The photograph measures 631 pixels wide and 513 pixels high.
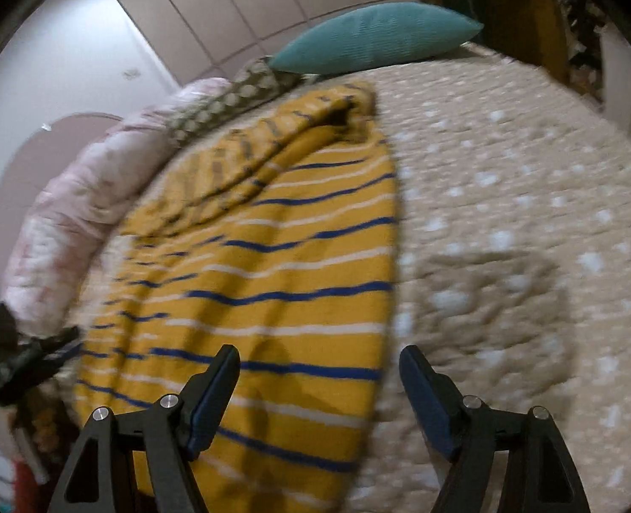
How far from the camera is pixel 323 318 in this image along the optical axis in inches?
5.10

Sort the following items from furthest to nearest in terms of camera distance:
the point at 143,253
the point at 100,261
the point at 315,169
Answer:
the point at 100,261 > the point at 143,253 > the point at 315,169

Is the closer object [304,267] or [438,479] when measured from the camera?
[438,479]

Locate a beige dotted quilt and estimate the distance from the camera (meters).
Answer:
(514, 224), 0.120 meters

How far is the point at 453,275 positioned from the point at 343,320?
0.06 m

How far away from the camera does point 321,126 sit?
0.779ft

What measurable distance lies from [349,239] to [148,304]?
0.20 metres

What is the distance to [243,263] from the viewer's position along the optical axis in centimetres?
17.3

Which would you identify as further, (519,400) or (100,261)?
(100,261)

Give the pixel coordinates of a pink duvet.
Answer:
[68,224]

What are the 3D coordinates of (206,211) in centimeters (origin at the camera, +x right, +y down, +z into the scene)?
(-11.5, -4.9, 25.8)

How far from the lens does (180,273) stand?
222mm

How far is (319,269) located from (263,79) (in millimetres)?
547

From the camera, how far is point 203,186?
0.932ft

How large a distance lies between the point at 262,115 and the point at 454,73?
385 mm

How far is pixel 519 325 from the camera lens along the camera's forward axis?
0.301 feet

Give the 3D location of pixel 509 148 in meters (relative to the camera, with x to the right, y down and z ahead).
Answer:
(0.156, -0.092, 0.155)

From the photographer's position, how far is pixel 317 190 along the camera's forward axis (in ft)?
0.65

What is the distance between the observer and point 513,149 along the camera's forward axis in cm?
15.2
